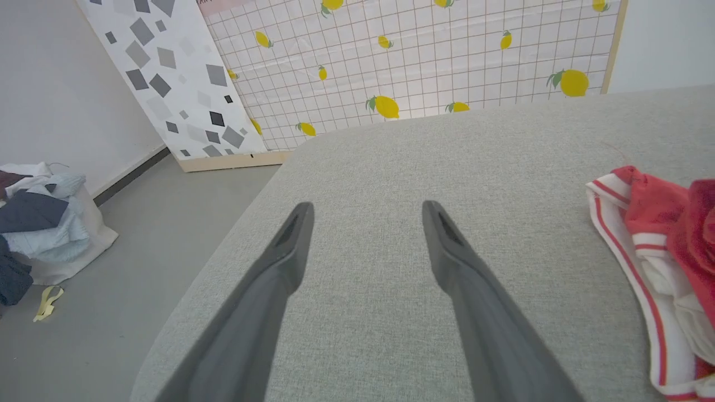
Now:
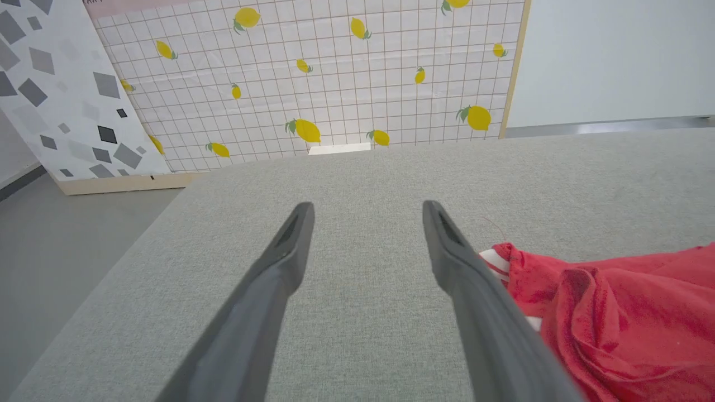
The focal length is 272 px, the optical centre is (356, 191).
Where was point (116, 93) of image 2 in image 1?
[224, 82]
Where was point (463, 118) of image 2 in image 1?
[556, 84]
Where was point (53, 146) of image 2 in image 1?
[176, 130]
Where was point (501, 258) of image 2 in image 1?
[621, 181]
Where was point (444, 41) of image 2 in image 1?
[535, 1]
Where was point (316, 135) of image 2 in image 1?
[395, 111]
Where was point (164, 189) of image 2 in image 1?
[261, 166]
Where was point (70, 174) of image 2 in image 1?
[188, 154]
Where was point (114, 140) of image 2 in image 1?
[222, 124]
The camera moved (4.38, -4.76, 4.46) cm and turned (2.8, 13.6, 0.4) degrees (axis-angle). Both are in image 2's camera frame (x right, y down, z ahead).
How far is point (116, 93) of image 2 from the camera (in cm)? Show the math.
In image 1: (224, 82)
Lens distortion: too large to triangulate
Depth: about 88.1 cm
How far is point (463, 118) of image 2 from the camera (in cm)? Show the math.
In image 1: (556, 84)
Lens distortion: small
Without the rotation = (556, 84) rotated by (-2.8, -13.6, -0.4) degrees = (467, 110)
Disparity in y = 110 - 118 = -8 px, too small to triangulate
Depth: about 93.9 cm
